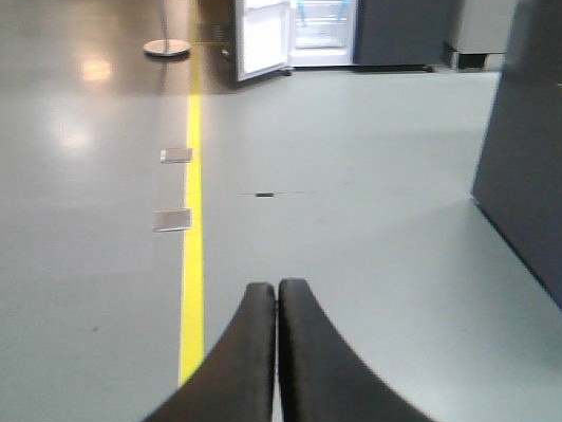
Not the pixel distance, the real one: how far is the spot at pixel (169, 149) from the spot at pixel (306, 198), in m? 0.64
What's the range from the camera to the spot at pixel (405, 117), in m? 2.37
What depth does the camera see the spot at pixel (306, 198) at, in m? 1.80
Which of the spot at pixel (169, 149) and the spot at pixel (48, 373) is at the front, depth-wise? spot at pixel (48, 373)
What's the distance from my viewpoint to the spot at pixel (549, 297), in m? 1.44
How far is it from the spot at pixel (133, 145) over to the spot at pixel (405, 117), in m? 1.20
Estimate, in the real 3D scene, the distance from the spot at pixel (48, 373) to the spot at pixel (29, 111). (Unit: m) 1.55
